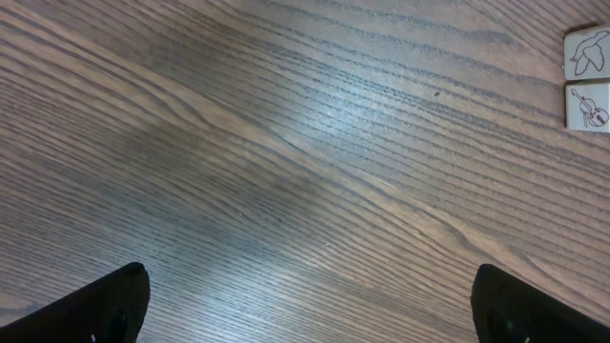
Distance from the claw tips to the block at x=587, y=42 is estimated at 22.4 centimetres.
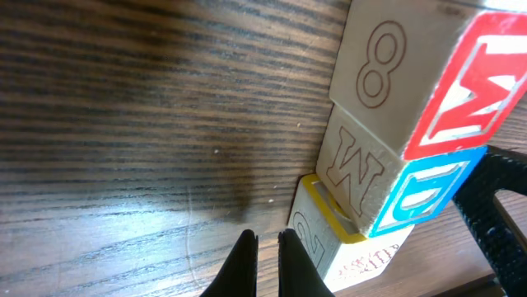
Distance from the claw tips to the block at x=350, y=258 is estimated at 3.0 centimetres.
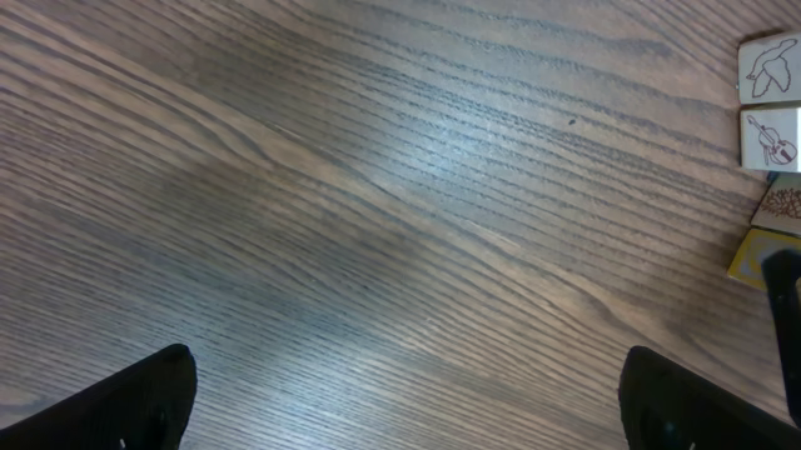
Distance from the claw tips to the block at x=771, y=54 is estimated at 22.3 centimetres.
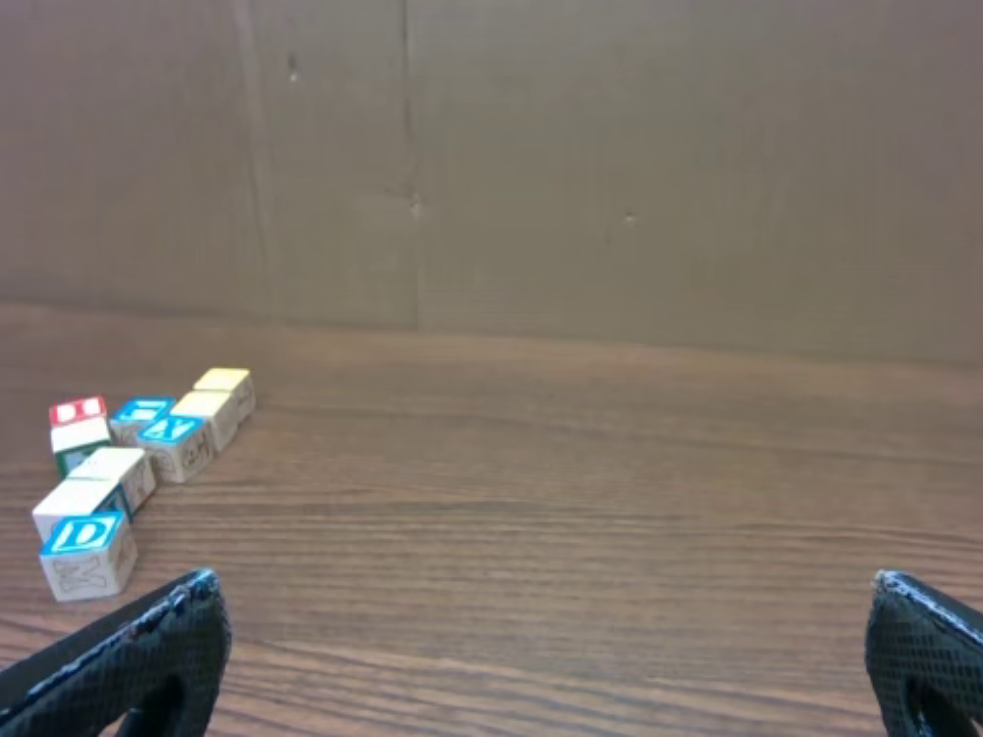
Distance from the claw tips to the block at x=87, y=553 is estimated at 31.7 centimetres.
